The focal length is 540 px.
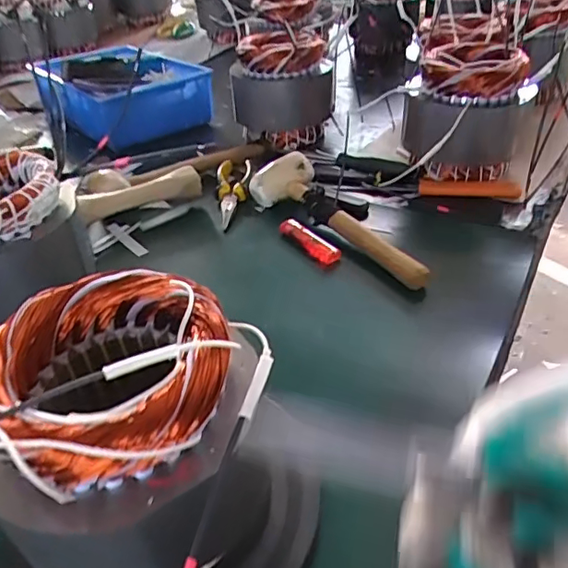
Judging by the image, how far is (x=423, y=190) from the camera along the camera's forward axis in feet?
2.22

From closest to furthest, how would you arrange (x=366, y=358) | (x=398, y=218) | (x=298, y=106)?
(x=366, y=358) < (x=398, y=218) < (x=298, y=106)

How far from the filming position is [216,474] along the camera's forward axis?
246 millimetres

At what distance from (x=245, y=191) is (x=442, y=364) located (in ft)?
1.18

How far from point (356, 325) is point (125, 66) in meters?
0.71

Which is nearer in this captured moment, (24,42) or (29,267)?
(29,267)

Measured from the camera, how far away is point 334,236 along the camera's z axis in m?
0.59

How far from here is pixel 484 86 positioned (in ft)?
2.00

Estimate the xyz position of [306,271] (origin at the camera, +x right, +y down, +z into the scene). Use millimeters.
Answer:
(23, -13, 553)

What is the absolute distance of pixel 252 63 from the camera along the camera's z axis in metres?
0.82

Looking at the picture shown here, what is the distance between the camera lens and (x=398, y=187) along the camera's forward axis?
69.0 cm

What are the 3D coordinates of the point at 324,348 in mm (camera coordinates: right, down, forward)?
(34, 55, 463)

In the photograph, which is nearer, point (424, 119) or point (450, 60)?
point (450, 60)

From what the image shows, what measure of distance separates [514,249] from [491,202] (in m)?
0.10

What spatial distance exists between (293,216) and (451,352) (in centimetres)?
26.1

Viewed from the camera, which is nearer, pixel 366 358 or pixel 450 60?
pixel 366 358

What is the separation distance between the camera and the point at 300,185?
0.65m

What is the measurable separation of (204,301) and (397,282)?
0.940 ft

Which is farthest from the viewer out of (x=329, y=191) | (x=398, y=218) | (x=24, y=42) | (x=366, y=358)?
(x=24, y=42)

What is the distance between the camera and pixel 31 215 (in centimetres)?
44.8

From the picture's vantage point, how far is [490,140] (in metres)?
0.68

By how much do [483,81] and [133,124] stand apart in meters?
0.56

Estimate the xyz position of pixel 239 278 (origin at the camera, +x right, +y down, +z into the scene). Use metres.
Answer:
(-0.044, -0.005, 0.537)
